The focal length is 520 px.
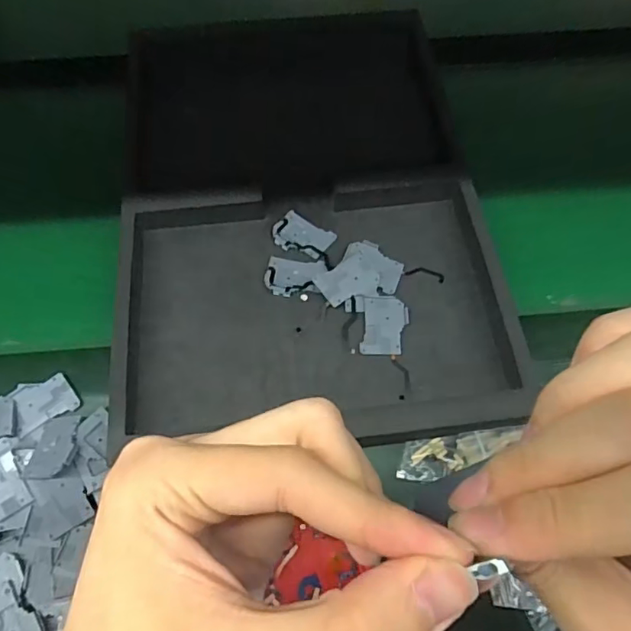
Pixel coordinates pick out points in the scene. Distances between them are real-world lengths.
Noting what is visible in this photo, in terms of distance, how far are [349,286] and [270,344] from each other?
0.08 m

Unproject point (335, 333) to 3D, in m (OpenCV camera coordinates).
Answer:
(0.016, 0.014, 0.411)

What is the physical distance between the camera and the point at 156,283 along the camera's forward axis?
1.408 ft

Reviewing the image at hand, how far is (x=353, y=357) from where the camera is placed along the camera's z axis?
40.2 cm

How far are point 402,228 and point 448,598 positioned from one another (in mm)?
379

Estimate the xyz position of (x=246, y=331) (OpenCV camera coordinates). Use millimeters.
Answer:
(-54, 13, 411)

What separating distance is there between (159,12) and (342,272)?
67.0cm

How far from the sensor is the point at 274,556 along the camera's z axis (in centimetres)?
17.7

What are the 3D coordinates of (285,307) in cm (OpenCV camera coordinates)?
(-2.4, -0.6, 42.1)

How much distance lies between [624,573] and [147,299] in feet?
1.21

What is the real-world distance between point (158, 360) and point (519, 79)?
0.62 metres

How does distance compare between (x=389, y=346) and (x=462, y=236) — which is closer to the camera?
(x=389, y=346)

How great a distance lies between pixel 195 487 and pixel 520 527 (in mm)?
76

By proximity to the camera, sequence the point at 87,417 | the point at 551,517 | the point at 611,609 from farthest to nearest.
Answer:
1. the point at 87,417
2. the point at 611,609
3. the point at 551,517

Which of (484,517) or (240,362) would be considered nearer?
(484,517)

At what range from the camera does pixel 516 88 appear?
719mm

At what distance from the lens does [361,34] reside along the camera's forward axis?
0.54 metres

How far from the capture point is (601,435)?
117mm

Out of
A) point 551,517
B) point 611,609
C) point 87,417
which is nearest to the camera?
point 551,517

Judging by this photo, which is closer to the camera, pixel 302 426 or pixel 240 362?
pixel 302 426

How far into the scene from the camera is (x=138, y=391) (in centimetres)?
38.6

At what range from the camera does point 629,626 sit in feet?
0.44

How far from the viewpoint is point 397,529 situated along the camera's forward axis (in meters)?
0.12
